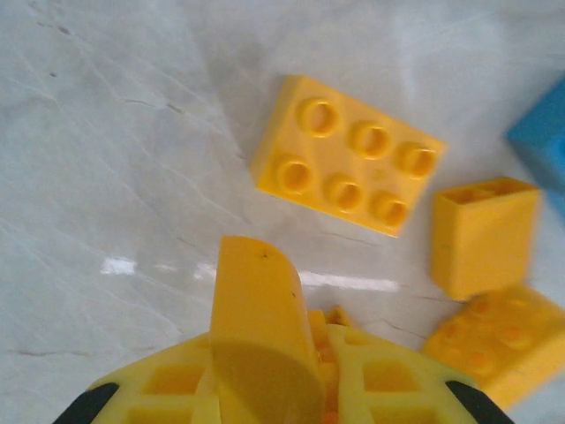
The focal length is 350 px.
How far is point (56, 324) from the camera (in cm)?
11.8
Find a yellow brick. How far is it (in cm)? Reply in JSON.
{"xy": [269, 382], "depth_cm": 5.4}
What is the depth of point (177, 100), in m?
0.10
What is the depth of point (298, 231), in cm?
12.2
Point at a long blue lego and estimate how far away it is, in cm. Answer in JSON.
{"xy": [536, 139], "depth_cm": 11.2}
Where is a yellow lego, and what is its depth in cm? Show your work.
Pixel: (334, 156)
Opposite edges: (319, 210), (369, 106)
Span in pixels = √((369 − 319)² + (210 − 106)²) = 115 px
Actual span ≈ 3.1 cm
Distance from the camera = focal length × actual span ÷ span in pixels = 350 × 3.1 ÷ 115 = 9.4 cm
